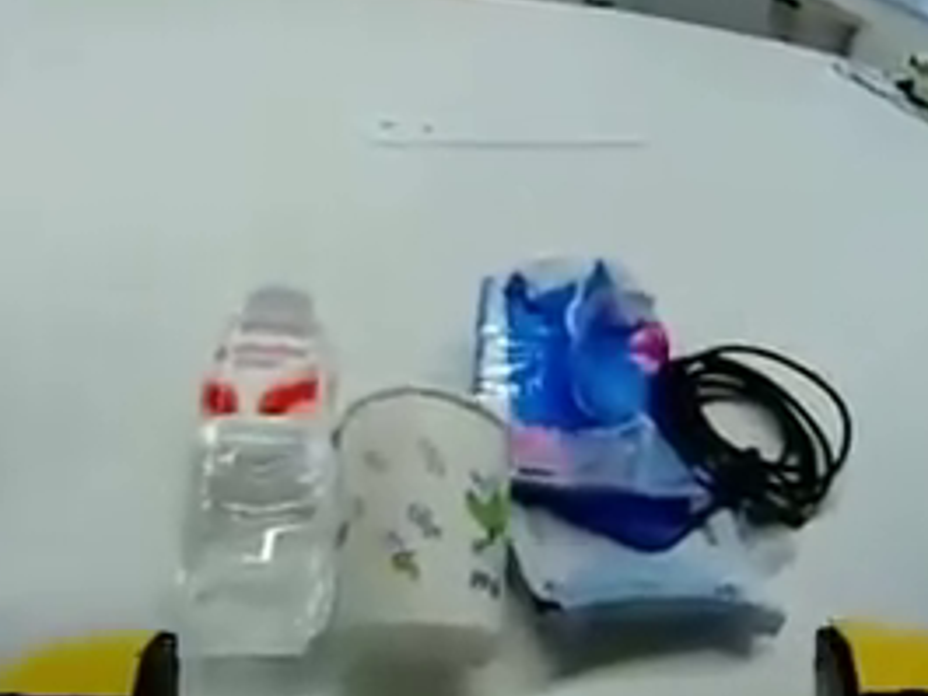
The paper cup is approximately 5.4 cm in width.
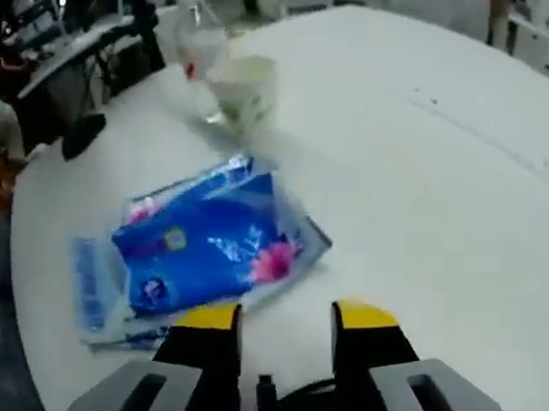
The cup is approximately 5.7 cm in width.
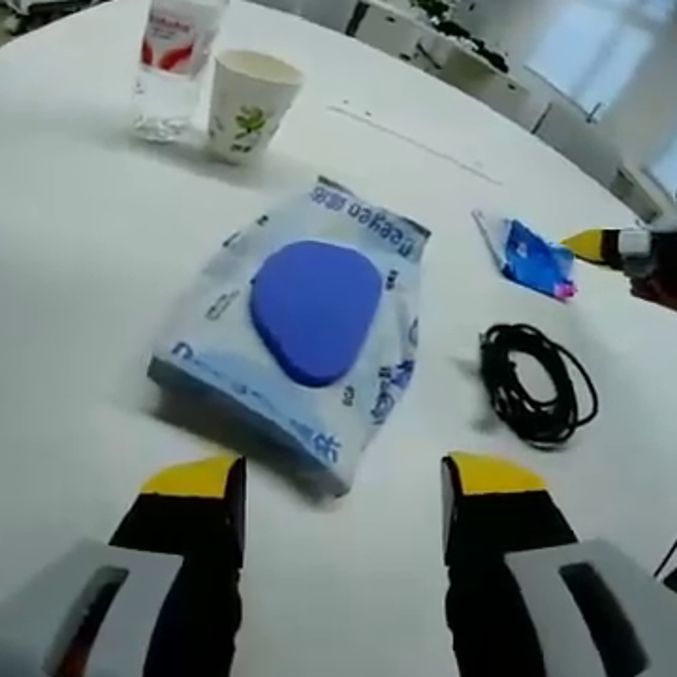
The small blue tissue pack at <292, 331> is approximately 13.1 cm in width.
